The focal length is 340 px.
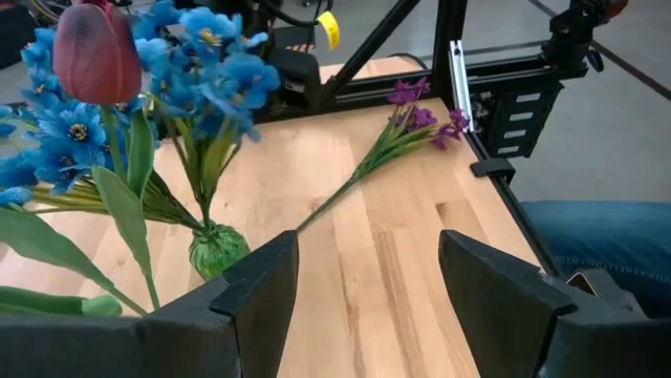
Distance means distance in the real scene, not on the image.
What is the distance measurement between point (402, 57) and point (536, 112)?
0.300 meters

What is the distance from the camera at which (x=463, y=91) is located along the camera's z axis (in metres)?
0.559

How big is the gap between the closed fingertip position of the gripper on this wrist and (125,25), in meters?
0.147

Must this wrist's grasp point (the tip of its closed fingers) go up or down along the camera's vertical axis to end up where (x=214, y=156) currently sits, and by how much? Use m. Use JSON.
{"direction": "up", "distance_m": 0.048}

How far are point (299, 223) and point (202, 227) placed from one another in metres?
0.139

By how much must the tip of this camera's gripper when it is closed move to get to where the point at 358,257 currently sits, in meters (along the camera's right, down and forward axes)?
(0.015, 0.062, 0.312)

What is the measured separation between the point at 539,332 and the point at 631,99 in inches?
97.72

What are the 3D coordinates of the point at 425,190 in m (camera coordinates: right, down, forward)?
(0.124, -0.003, 0.486)

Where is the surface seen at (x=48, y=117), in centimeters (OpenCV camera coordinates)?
(-15.7, -4.1, 18.2)

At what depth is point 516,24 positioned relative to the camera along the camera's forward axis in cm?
257.7

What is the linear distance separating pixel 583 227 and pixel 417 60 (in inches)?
17.45

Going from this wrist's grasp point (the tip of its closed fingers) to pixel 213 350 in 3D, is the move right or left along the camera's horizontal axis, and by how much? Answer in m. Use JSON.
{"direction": "left", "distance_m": 0.029}

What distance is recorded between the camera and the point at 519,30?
8.226ft

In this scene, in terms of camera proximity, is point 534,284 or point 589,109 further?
point 589,109

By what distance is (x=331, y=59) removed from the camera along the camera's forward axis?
241.9 cm

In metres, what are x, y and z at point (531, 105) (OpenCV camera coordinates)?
(0.378, -0.170, 0.661)

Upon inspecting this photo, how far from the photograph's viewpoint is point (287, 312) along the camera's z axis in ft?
0.305

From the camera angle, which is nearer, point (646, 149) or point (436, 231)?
point (436, 231)

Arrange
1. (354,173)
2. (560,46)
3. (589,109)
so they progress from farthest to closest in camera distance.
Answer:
(589,109)
(560,46)
(354,173)

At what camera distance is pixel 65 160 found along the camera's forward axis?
183 millimetres

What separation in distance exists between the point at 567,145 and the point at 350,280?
1.725m

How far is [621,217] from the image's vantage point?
0.541 metres

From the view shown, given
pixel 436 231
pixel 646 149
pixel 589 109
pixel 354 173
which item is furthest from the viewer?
pixel 589 109

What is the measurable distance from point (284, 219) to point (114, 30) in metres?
0.345

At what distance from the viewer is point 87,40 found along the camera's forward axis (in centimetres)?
14.1

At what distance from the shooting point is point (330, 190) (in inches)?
19.76

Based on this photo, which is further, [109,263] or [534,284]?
[109,263]
